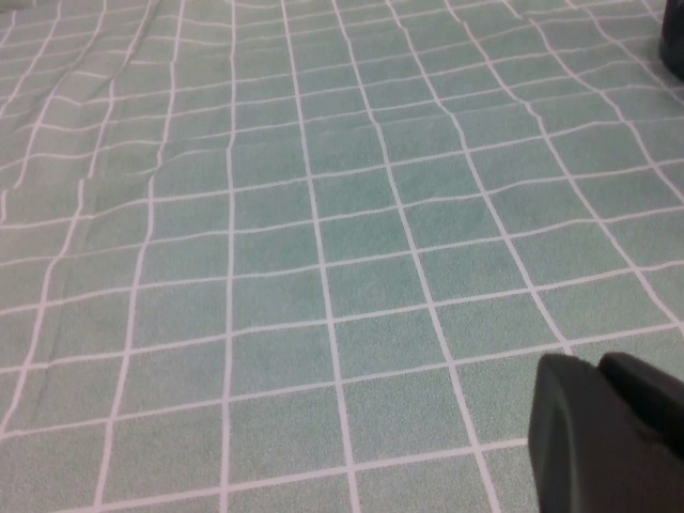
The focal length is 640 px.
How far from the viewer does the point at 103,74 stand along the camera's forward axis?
1.682 ft

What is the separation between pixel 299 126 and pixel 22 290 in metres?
0.194

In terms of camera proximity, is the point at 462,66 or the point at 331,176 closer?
the point at 331,176

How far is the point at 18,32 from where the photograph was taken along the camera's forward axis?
0.611m

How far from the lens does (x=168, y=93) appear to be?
0.479 m

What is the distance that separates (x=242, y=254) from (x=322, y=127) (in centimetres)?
12.6

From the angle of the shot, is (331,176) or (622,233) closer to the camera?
(622,233)

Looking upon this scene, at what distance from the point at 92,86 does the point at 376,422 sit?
0.377m

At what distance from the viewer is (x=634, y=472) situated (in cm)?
7.2

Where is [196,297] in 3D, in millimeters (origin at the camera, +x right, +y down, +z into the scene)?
(-69, 16, 316)

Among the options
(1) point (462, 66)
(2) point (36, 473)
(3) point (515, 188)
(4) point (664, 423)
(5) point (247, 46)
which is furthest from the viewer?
(5) point (247, 46)

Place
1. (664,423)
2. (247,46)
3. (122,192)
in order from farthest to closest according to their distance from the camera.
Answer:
1. (247,46)
2. (122,192)
3. (664,423)

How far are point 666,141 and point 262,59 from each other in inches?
11.73

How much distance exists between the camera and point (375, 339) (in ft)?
0.932

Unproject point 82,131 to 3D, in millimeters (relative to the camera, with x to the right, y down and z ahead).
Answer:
(-177, -92, 451)

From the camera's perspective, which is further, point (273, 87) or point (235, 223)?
point (273, 87)

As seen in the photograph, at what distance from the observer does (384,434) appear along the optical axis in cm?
24.9

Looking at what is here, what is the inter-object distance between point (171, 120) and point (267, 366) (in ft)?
0.784

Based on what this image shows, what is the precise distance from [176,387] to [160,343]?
28mm

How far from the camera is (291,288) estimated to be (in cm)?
31.3

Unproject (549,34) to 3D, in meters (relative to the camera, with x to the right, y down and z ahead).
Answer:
(0.157, -0.170, 0.480)

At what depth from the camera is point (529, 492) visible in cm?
22.5

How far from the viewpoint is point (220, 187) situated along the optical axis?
381 millimetres
